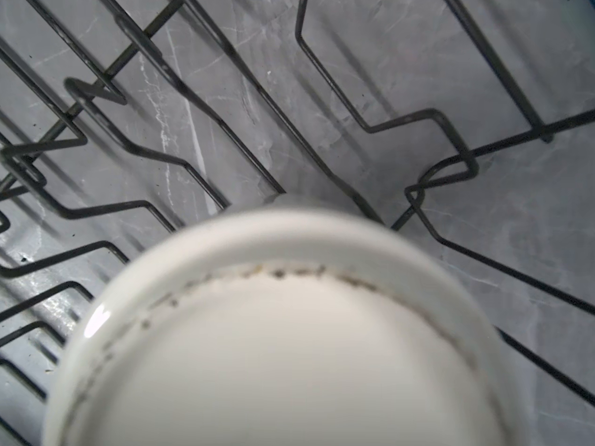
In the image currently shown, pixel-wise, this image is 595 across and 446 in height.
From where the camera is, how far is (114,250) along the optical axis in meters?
0.17

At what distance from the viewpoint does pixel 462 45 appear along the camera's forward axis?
184 millimetres

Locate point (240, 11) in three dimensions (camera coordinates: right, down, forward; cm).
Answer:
(-3.1, -10.5, 16.4)

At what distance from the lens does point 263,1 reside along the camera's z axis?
0.17 meters

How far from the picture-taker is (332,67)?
17.5 cm

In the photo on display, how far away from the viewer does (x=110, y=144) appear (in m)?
0.16

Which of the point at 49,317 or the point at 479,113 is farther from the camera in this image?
the point at 479,113

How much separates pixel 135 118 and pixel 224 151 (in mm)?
50

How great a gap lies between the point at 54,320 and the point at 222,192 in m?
0.12

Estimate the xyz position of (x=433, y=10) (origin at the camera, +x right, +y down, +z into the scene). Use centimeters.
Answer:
(7.6, -11.2, 17.9)

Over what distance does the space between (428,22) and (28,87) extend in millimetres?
216

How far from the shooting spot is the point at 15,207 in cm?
16.0

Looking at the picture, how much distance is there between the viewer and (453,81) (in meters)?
0.19

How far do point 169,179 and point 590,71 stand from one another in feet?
0.84

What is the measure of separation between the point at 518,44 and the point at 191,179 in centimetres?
20.2

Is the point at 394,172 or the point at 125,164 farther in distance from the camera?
the point at 394,172

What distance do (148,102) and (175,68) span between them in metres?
0.02

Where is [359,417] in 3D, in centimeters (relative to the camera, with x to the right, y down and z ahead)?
(1.1, 3.4, 6.0)

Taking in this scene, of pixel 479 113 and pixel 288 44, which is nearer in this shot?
pixel 288 44

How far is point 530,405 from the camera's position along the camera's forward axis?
0.22 m

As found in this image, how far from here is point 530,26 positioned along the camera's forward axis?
0.623 ft
